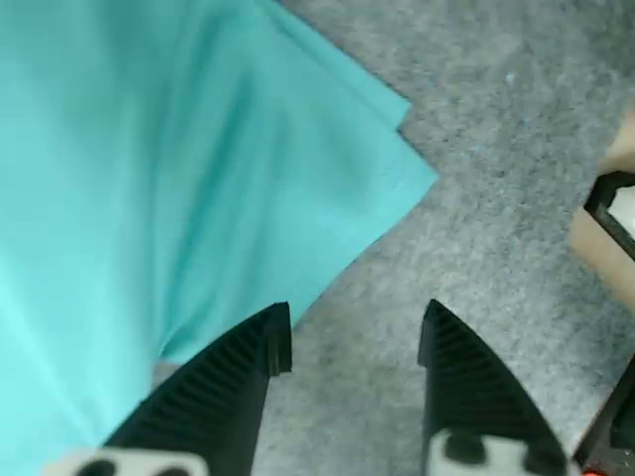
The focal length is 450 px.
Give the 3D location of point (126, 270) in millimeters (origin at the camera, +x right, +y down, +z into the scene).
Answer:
(-76, 13, 181)

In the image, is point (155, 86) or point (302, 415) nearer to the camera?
point (155, 86)

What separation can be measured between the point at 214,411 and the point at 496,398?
5.5 centimetres

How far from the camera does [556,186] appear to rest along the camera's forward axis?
0.17m

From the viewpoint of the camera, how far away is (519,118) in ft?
0.51

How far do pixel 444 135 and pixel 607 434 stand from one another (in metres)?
0.17

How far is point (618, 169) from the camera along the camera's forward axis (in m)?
0.17

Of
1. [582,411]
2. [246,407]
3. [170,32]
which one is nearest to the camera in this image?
[246,407]

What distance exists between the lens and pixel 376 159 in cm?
16.4

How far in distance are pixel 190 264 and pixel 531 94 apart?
0.14 metres

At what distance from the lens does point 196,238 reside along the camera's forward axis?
17.6 centimetres

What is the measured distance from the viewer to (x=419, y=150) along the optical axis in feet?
0.53

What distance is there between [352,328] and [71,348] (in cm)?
12.2

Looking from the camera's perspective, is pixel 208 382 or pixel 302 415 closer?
pixel 208 382

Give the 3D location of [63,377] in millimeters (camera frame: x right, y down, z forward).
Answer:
(-112, 62, 201)

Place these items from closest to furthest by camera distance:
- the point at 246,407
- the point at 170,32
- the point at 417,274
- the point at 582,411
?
1. the point at 246,407
2. the point at 170,32
3. the point at 417,274
4. the point at 582,411

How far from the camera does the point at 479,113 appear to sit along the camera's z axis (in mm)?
157

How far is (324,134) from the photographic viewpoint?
0.16 meters

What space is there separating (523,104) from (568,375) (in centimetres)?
12.3

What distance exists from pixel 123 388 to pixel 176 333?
39mm

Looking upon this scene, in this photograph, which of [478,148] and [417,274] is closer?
[478,148]

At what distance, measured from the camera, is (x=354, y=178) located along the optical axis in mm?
167

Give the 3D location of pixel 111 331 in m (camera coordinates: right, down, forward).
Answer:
(-0.087, 0.040, 0.192)
